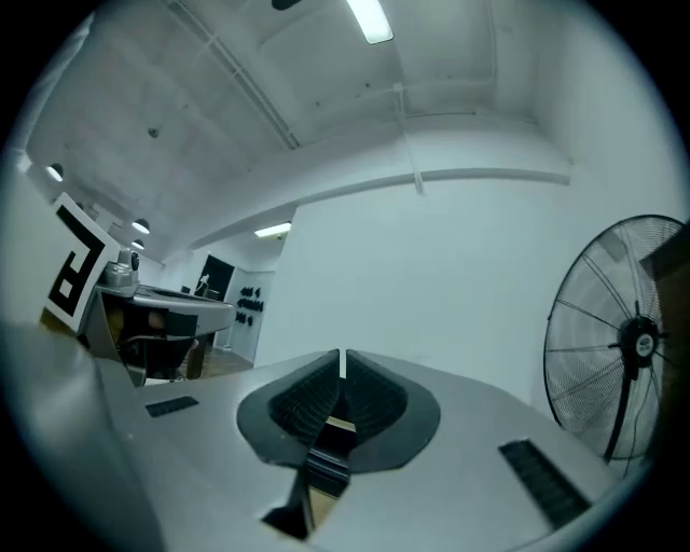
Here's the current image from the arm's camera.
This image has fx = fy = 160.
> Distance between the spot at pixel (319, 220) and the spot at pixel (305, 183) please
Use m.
0.54 metres.
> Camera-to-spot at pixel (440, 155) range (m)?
0.94 metres.
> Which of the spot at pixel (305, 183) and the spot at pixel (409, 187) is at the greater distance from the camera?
The spot at pixel (305, 183).
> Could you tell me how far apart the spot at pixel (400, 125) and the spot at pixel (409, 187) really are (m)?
0.91 metres.
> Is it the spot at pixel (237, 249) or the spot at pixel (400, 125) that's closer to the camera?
The spot at pixel (400, 125).
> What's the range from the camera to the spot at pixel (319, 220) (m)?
1.21 metres.
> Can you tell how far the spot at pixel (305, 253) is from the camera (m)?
1.14 metres.
